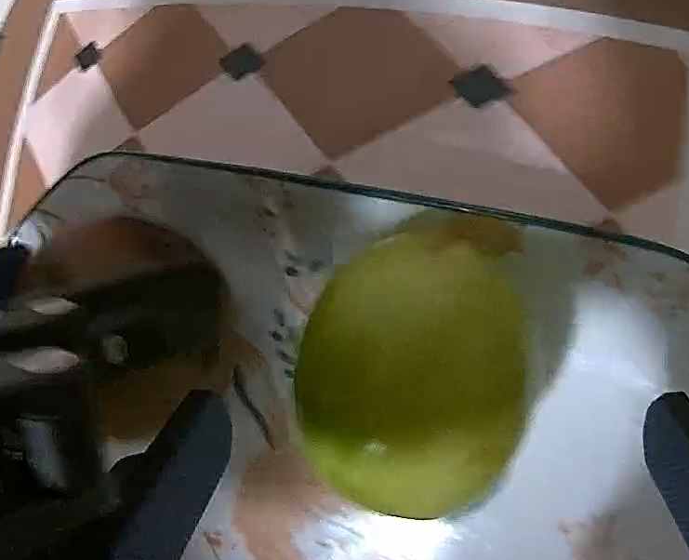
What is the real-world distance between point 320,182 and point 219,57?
0.08 metres

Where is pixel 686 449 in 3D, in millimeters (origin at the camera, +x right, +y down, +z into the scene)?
(58, 31, 84)

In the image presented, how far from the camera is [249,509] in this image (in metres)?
0.18

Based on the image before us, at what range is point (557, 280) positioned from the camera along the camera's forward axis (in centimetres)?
13.1

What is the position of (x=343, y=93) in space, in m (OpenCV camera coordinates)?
(-0.001, -0.058, 0.172)

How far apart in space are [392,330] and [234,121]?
0.352ft

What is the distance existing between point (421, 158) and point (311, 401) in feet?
0.26

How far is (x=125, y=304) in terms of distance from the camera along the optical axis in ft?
0.33

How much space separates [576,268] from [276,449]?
104 millimetres

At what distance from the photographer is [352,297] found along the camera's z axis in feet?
0.39

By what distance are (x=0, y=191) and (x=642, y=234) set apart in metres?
0.27

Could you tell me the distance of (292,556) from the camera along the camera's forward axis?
0.559 ft

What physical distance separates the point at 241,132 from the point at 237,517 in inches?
4.99

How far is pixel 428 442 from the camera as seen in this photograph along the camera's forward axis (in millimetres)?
111

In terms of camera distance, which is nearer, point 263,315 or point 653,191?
point 653,191

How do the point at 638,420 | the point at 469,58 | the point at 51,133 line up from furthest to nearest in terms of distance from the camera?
the point at 51,133
the point at 469,58
the point at 638,420

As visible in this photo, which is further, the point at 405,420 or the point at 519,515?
the point at 519,515

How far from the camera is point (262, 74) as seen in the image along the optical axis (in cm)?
18.3

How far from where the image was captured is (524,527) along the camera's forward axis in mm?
145

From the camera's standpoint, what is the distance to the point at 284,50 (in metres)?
0.18

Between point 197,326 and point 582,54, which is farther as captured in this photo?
point 582,54

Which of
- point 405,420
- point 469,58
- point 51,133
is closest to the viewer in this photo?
point 405,420

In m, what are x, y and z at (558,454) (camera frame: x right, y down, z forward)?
(0.056, 0.048, 0.142)
